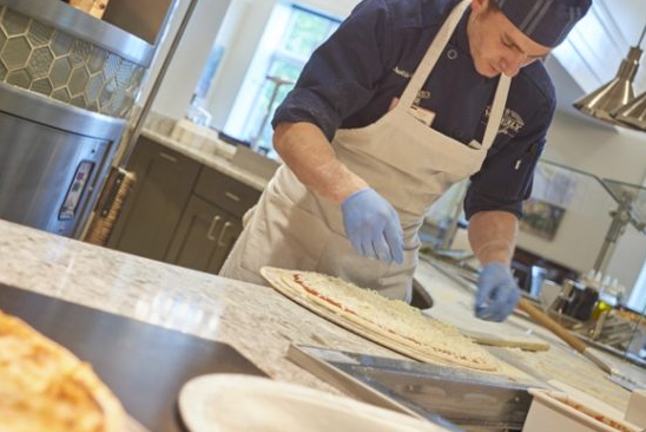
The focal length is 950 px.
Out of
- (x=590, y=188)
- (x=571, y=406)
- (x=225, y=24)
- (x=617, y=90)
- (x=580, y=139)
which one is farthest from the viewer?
(x=225, y=24)

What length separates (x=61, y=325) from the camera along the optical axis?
994 mm

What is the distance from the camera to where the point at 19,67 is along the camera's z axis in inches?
109

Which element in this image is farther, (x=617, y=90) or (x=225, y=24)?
(x=225, y=24)

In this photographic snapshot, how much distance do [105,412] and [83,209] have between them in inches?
111

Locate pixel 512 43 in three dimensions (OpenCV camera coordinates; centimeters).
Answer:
(47, -43, 240)

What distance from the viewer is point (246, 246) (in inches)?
107

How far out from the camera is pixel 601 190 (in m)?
6.05

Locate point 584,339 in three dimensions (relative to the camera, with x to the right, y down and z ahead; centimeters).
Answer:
(105, 50, 405)

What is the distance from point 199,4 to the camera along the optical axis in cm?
580

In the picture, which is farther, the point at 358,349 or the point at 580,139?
the point at 580,139

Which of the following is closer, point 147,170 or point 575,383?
point 575,383

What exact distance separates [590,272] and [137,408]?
489cm

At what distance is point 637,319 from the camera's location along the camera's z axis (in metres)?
4.27

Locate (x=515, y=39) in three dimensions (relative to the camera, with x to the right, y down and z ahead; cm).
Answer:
(47, -43, 238)

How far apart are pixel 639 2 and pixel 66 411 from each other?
1121 centimetres

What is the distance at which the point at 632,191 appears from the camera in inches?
214

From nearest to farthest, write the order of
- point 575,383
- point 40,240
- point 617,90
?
point 40,240
point 575,383
point 617,90

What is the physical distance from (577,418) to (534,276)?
16.5 feet

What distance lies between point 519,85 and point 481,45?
235 millimetres

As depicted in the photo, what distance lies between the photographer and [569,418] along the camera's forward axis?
1.57 metres

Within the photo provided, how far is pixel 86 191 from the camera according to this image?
3.38 metres

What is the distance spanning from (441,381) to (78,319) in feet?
2.42
